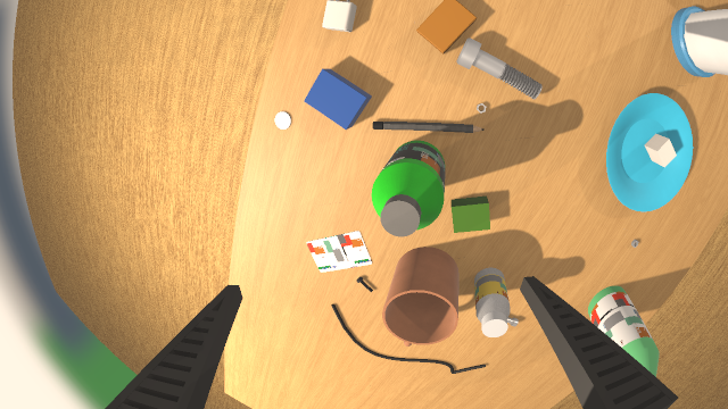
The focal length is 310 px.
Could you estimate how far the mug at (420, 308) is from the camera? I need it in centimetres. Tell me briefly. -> In this image, the depth of the mug at (420, 308) is roughly 40.4 centimetres.
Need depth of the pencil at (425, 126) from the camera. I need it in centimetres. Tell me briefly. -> The depth of the pencil at (425, 126) is 32.9 centimetres.
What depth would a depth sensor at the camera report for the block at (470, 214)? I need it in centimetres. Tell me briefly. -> The block at (470, 214) is at a depth of 34.0 centimetres.
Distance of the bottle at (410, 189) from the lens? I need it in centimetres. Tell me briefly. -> The bottle at (410, 189) lies at roughly 24.4 centimetres from the camera.
